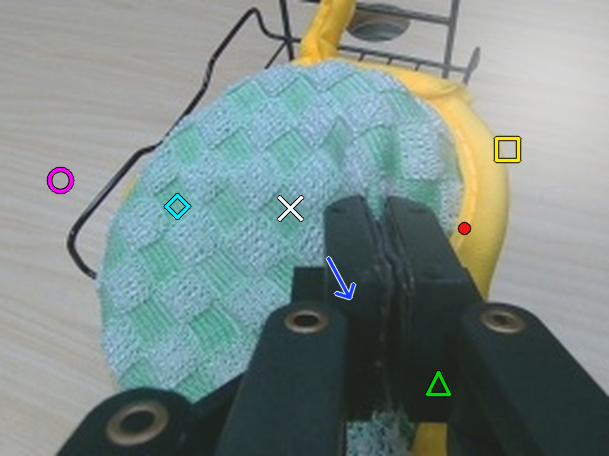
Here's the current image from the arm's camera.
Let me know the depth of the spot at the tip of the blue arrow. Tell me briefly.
Roughly 77 mm from the viewpoint.
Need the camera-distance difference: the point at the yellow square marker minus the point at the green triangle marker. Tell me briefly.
Something like 225 mm.
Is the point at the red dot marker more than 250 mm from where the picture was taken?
No
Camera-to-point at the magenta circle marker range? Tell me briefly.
Its depth is about 336 mm.
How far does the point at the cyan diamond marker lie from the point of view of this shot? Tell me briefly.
Roughly 133 mm from the viewpoint.
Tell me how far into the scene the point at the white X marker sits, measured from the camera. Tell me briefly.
Close to 119 mm.
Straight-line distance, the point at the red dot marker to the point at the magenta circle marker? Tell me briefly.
Close to 289 mm.
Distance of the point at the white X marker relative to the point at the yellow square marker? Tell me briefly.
Straight line: 226 mm.
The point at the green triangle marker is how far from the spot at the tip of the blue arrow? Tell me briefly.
It comes to 19 mm.
